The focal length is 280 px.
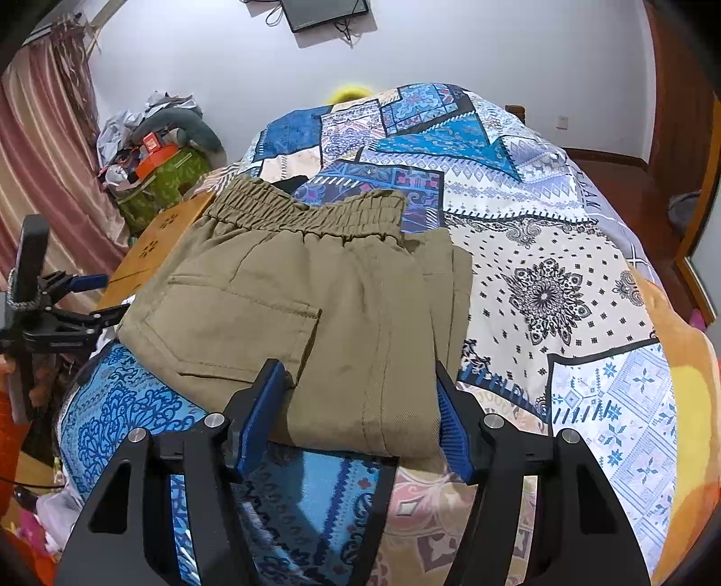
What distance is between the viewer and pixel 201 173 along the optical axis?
1.44 metres

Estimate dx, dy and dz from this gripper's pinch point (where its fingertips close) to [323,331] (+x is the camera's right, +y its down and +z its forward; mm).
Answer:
(-15, -21, 2)

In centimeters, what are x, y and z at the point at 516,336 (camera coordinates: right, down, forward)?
(12.6, 2.8, 18.7)

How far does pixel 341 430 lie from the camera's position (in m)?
0.09

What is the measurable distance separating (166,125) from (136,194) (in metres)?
0.44

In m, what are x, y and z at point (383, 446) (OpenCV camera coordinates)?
(0.011, 0.054, 0.092)

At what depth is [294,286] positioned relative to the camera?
0.500 feet

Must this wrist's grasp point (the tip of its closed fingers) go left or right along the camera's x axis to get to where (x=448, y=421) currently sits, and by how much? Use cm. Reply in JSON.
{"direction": "right", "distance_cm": 3.1}

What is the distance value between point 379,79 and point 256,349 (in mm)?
1533

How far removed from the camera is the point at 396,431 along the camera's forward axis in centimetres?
8.8

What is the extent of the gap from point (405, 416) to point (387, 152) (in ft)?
1.31

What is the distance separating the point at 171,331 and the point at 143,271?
0.64m

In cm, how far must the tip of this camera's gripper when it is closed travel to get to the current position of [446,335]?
5.5

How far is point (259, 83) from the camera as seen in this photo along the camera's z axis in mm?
1139

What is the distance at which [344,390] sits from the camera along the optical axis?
106 millimetres

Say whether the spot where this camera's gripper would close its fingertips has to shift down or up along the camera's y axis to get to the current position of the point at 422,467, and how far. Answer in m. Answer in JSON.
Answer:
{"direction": "down", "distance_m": 0.033}

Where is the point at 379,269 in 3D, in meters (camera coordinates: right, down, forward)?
(0.015, -0.017, 0.159)

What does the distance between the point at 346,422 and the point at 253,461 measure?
0.04 metres

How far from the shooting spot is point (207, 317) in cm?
14.2

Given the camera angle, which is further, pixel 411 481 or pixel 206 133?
pixel 206 133

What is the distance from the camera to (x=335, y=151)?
2.021 ft

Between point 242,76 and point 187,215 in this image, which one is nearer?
point 187,215

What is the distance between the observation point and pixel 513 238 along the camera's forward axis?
0.29 metres

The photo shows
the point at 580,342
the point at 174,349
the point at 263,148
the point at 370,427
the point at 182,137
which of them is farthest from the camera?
the point at 182,137

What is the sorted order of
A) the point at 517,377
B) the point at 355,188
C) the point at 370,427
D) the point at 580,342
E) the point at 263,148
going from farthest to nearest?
1. the point at 263,148
2. the point at 355,188
3. the point at 580,342
4. the point at 517,377
5. the point at 370,427

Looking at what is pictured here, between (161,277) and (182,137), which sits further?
(182,137)

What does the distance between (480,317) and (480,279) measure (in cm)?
5.5
